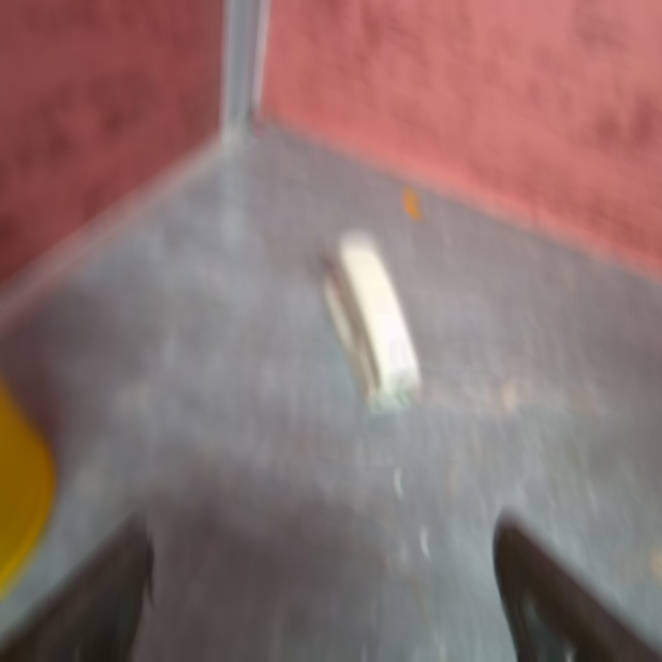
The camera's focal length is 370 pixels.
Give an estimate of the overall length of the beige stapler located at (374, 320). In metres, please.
My estimate is 0.105 m.
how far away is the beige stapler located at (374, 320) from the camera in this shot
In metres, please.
The beige stapler located at (374, 320) sits about 0.224 m away.
